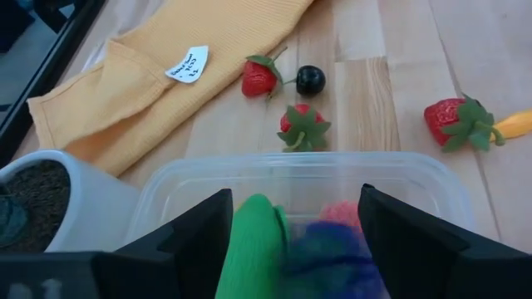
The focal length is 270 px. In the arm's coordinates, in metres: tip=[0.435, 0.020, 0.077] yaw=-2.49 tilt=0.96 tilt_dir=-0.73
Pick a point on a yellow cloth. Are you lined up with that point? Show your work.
Yellow cloth: at (159, 75)
Spot straight below the gripper: (309, 232)
Gap right in the picture ≈ -0.144 m
Gap up in the picture ≈ 0.176 m
Picture right, in the arm's axes = (cos(yaw), sin(yaw)) = (cos(-2.49), sin(-2.49)) = (-0.795, -0.606)
Picture up, in the arm's axes = (-sin(yaw), cos(yaw)) = (0.606, -0.795)
Move = gap right × picture right + gap up × picture up = -0.144 × (-0.795, -0.606) + 0.176 × (0.606, -0.795) = (0.221, -0.053) m
Target = tip + move = (0.435, 0.020) + (0.221, -0.053) = (0.656, -0.033) m
Distance to move = √(0.221² + (-0.053)²) = 0.227 m
Lined up (within 0.02 m)? 0.227 ≥ 0.02, so no
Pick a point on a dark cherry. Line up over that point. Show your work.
Dark cherry: at (309, 80)
Spot straight below the gripper: (309, 232)
Gap right in the picture ≈ 0.009 m
Gap up in the picture ≈ 0.126 m
Picture right, in the arm's axes = (cos(yaw), sin(yaw)) = (cos(-2.49), sin(-2.49)) = (-0.795, -0.606)
Picture up, in the arm's axes = (-sin(yaw), cos(yaw)) = (0.606, -0.795)
Move = gap right × picture right + gap up × picture up = 0.009 × (-0.795, -0.606) + 0.126 × (0.606, -0.795) = (0.069, -0.106) m
Target = tip + move = (0.435, 0.020) + (0.069, -0.106) = (0.504, -0.086) m
Distance to move = √(0.069² + (-0.106)²) = 0.126 m
Lined up before moving (within 0.02 m)? 0.126 ≥ 0.02, so no
